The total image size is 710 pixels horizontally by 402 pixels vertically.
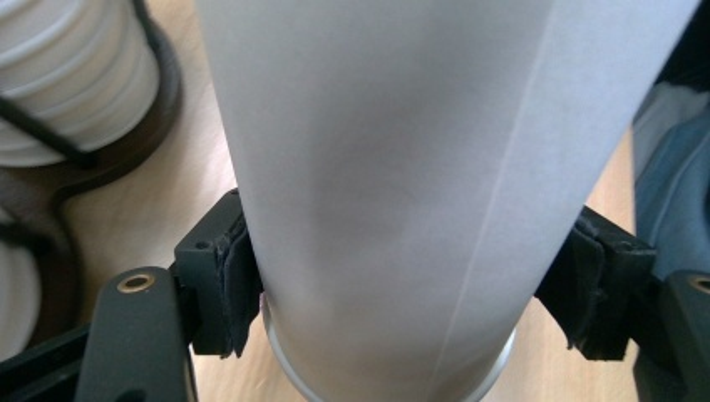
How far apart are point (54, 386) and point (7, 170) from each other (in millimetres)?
139

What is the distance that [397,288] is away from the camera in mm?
59

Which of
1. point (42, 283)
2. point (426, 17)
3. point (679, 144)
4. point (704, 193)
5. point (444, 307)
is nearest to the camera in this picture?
point (426, 17)

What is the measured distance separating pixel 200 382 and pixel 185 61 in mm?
155

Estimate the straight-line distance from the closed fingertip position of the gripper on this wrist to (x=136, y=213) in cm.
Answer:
11.8

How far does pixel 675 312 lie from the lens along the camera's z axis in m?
0.058

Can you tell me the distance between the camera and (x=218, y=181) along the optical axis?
0.569 feet

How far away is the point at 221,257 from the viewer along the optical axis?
0.234 feet

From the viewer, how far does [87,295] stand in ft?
0.487

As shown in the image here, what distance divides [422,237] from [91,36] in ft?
0.438

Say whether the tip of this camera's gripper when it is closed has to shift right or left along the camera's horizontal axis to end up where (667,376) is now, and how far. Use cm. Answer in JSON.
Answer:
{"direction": "right", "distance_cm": 4.2}

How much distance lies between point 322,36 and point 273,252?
0.039 metres

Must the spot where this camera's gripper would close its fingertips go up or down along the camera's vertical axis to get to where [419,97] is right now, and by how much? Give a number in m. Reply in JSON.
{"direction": "up", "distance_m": 0.019}

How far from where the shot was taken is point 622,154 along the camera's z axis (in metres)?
0.225

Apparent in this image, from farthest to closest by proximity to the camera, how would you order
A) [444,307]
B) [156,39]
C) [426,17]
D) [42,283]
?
[156,39] → [42,283] → [444,307] → [426,17]

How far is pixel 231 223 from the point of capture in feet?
0.257

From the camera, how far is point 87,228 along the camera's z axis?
15.6cm

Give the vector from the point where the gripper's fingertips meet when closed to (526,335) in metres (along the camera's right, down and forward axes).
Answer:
(0.076, 0.060, 0.067)

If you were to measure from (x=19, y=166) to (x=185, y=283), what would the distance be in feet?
0.433

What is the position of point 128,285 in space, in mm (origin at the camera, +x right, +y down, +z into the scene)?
(-42, 16, 66)

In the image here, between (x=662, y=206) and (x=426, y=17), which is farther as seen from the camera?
(x=662, y=206)

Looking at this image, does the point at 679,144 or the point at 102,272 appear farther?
the point at 679,144

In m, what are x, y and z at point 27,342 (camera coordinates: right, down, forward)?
(-0.117, 0.050, 0.129)

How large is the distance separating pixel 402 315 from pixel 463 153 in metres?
0.033

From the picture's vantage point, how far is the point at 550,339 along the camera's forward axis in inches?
7.16

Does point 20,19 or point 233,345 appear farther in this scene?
point 20,19

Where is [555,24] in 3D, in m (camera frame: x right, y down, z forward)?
(0.020, -0.018, 0.036)
